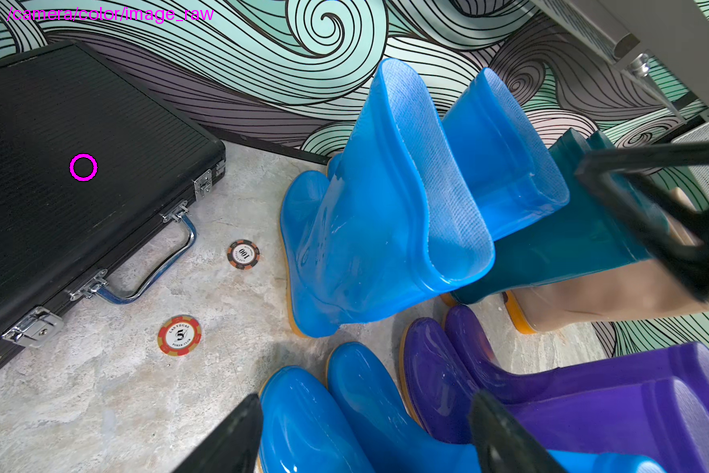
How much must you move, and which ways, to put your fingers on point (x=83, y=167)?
11.2 inches left, 1.3 inches up, 8.4 inches forward
